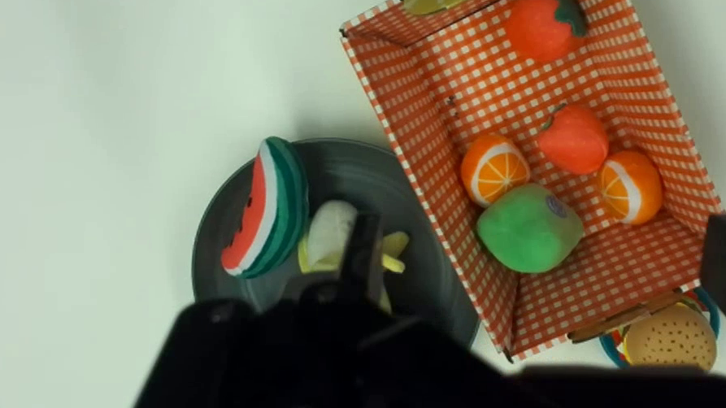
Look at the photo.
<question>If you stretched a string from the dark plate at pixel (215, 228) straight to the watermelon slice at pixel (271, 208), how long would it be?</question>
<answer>3.6 inches</answer>
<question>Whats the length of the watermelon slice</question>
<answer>4.4 inches</answer>
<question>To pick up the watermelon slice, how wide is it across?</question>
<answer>1.9 inches</answer>
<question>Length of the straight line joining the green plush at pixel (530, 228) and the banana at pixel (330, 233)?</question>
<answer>6.2 inches</answer>
